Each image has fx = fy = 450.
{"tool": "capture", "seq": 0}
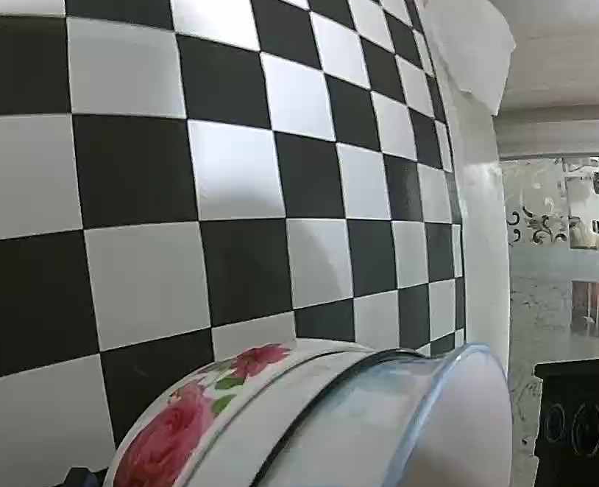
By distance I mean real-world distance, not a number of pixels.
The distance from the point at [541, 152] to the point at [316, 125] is 414 mm.
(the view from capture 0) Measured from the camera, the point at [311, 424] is 79 mm away.
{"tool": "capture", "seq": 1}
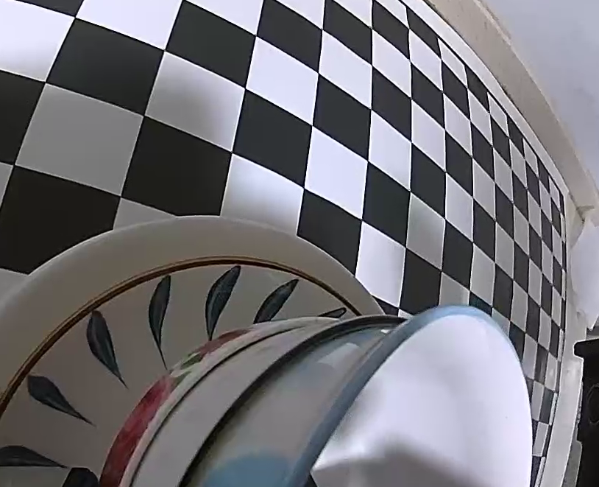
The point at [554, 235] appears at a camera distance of 509 mm.
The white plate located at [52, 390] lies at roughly 98 mm from the camera.
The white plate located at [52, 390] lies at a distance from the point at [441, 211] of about 273 mm.
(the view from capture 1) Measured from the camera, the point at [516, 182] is 430 mm away.
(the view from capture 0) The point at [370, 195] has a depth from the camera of 244 mm.
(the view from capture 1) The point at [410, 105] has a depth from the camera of 306 mm.
